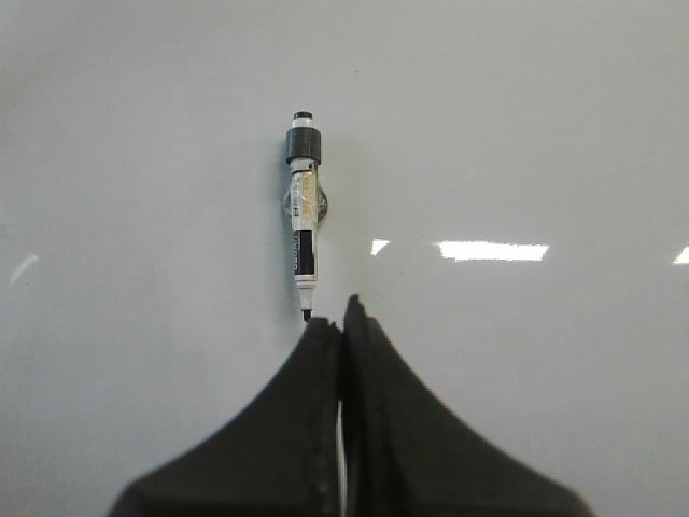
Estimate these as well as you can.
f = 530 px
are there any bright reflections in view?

Yes, there are bright light reflections on the right side.

Camera distance of the black-and-white marker at [304, 210]? I need it in cm. A rough figure will do.

Approximately 34 centimeters.

How far is the board at [561, 128] from where the picture was taken? I need it in cm. A rough figure will do.

Approximately 37 centimeters.

For this image, determine the depth of pixel [100, 469]. I need it in cm. A rough figure will do.

Approximately 35 centimeters.

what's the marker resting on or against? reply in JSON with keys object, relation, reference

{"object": "marker", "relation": "on", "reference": "pale glossy surface"}

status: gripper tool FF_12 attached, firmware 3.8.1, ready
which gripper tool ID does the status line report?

The status line reports gripper tool FF_12.

So how far away from us is pixel [269, 274] in this picture? I need it in cm. A rough figure will do.

Approximately 36 centimeters.

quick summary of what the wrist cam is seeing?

A black-and-white marker on a pale, shiny surface with bright light reflections, and dark gripper fingers coming in from the bottom.

